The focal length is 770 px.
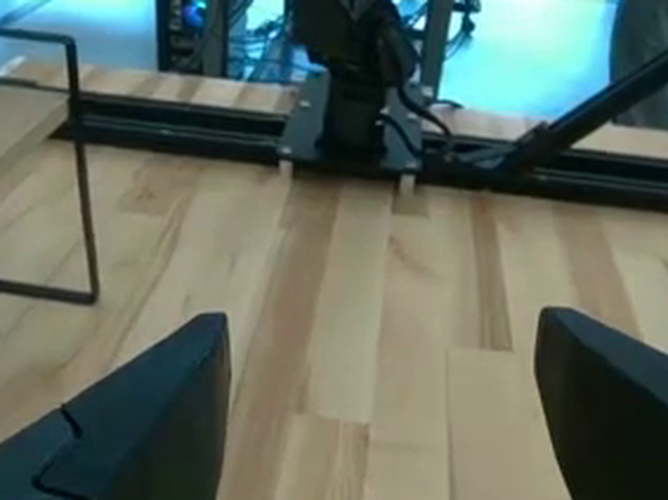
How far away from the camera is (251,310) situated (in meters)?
0.516

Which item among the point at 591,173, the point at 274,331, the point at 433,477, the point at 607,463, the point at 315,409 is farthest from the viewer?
the point at 591,173

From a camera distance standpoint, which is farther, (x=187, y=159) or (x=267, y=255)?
(x=187, y=159)

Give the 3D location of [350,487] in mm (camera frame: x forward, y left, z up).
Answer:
(401, -8, -122)

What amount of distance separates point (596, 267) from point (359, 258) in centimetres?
18.3

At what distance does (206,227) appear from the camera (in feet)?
1.956

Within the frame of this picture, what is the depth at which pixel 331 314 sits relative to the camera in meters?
0.519

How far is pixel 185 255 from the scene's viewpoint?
56.3 centimetres

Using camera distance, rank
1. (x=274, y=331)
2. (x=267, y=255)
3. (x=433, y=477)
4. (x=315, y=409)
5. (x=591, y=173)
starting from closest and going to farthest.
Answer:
(x=433, y=477)
(x=315, y=409)
(x=274, y=331)
(x=267, y=255)
(x=591, y=173)

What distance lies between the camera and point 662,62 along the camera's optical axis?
61.3 centimetres

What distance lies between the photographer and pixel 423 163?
0.682 meters

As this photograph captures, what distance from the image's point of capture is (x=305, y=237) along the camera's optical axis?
0.599 m

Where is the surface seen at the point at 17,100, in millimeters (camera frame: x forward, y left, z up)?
(416, 176, 84)

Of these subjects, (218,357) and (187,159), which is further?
(187,159)

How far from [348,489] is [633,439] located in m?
0.335

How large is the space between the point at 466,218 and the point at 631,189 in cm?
15.8

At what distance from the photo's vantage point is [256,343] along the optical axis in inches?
19.23

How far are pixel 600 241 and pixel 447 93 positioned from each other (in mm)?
2348

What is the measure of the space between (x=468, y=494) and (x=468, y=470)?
1.5 cm

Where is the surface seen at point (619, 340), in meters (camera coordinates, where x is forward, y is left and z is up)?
(0.094, -0.035, -0.011)

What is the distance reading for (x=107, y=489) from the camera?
6.2cm

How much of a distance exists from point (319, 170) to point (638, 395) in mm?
600

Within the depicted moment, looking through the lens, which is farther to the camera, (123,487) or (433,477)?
(433,477)
